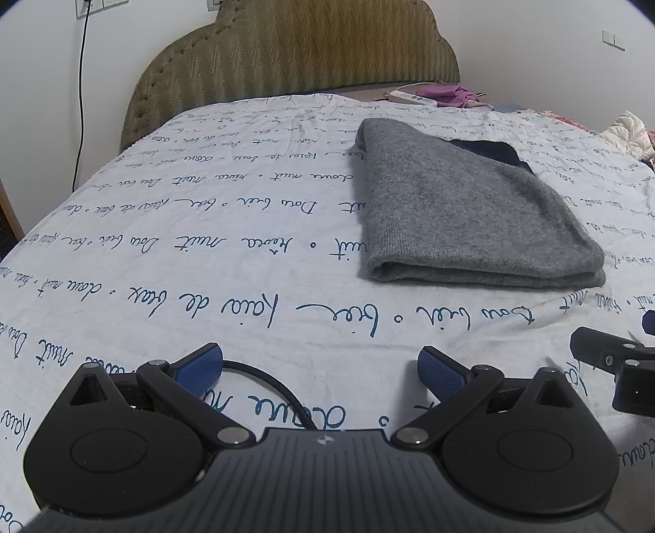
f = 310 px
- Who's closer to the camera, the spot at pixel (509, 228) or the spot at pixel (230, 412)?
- The spot at pixel (230, 412).
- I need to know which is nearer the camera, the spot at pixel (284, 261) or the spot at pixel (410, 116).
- The spot at pixel (284, 261).
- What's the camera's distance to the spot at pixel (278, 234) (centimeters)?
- Approximately 24.9 cm.
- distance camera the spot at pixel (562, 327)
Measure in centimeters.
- Approximately 15.7 cm.
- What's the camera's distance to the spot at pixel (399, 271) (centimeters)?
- Approximately 19.9 cm.
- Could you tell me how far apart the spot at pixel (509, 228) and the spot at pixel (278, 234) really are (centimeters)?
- Approximately 19.8 cm.
